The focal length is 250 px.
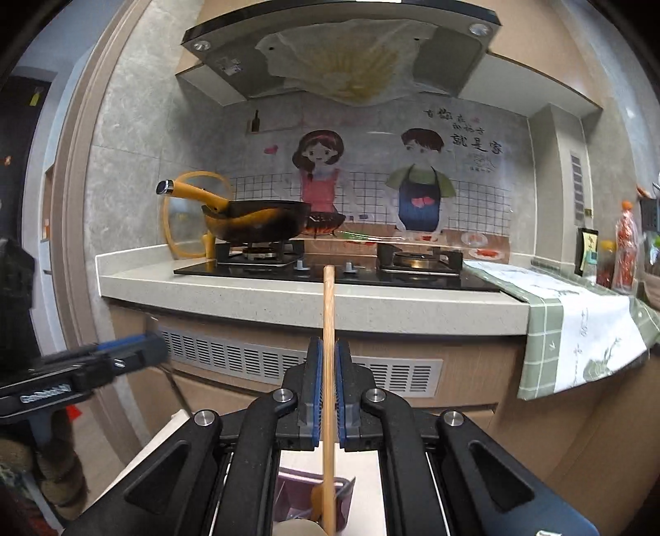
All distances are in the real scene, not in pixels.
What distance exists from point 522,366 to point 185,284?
2.114 ft

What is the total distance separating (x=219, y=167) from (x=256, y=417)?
113.2 cm

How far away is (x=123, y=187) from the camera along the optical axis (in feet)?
1.650

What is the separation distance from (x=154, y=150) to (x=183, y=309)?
0.575m

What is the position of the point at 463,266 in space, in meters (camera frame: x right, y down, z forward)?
(0.430, -0.045, 0.728)

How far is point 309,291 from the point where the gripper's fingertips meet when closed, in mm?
250

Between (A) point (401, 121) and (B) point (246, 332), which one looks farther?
(A) point (401, 121)

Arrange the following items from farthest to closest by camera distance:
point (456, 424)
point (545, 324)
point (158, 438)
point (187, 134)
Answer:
point (187, 134), point (158, 438), point (545, 324), point (456, 424)

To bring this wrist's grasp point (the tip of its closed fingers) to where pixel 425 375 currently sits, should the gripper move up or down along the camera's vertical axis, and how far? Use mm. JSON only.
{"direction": "down", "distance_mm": 127}

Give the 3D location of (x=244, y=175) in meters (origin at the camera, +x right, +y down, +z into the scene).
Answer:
(-0.348, -0.432, 0.948)

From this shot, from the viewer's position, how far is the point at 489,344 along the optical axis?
1.195 feet

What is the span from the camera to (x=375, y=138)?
0.840 metres

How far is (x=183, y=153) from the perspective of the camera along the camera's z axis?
2.406ft

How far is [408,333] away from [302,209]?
425mm

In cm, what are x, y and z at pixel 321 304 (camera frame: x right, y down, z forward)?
(-1.0, 3.6, 37.0)

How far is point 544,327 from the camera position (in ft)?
1.001

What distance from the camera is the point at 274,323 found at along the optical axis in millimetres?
388

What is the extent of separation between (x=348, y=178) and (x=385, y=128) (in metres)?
0.254

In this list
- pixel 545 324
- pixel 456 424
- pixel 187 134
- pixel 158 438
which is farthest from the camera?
pixel 187 134

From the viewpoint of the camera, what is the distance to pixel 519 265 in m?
0.817

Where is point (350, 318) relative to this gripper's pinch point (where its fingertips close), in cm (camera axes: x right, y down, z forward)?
(3.0, 2.0, 23.8)

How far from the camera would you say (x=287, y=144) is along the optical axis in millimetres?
895

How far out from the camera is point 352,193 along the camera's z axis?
2.949 ft

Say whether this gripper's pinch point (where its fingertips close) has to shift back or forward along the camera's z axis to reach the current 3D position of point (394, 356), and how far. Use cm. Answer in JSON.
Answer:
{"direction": "forward", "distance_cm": 26.5}

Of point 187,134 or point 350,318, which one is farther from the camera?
point 187,134

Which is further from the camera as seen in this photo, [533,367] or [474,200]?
[474,200]

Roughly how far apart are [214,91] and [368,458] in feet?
4.264
